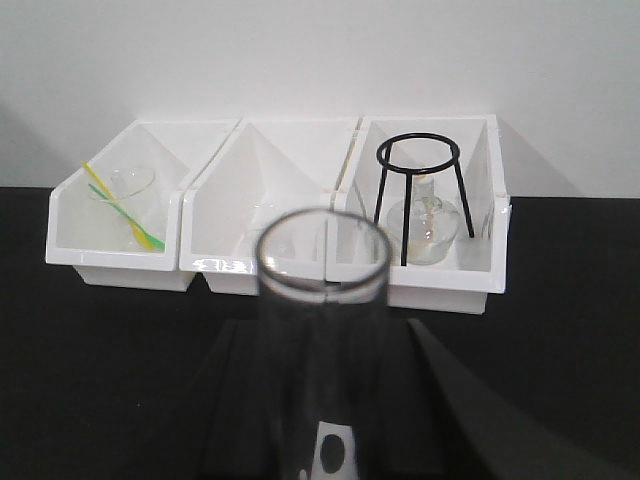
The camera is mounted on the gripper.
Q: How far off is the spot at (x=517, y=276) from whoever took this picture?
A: 20.5 inches
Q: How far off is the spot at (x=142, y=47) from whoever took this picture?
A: 24.6 inches
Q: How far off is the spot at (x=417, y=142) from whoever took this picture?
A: 21.1 inches
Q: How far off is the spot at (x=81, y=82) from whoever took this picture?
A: 26.6 inches
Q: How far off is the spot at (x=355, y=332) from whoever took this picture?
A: 3.5 inches
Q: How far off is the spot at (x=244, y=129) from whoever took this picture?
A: 25.0 inches
